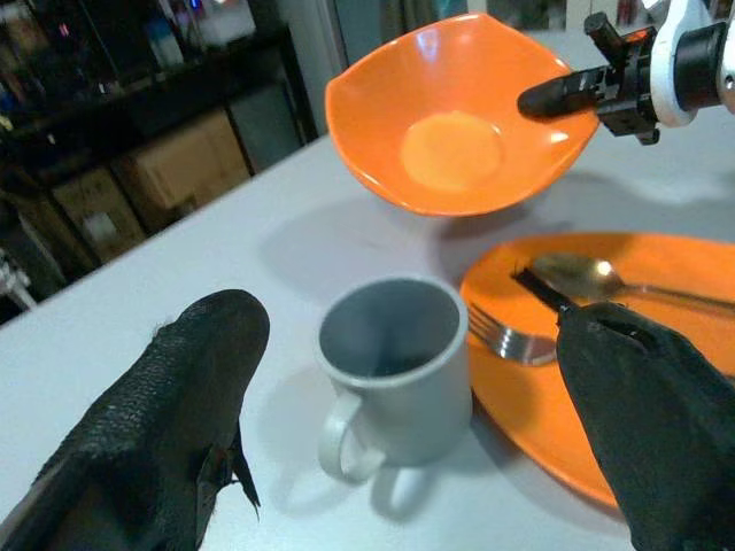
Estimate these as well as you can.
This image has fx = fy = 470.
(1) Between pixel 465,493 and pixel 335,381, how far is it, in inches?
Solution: 3.7 in
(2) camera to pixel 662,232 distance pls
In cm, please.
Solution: 36.3 cm
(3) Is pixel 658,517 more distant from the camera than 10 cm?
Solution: no
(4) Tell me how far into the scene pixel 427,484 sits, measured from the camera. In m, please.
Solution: 0.249 m
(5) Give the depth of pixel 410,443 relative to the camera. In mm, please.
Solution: 238 mm
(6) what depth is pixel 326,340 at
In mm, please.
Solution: 250 mm
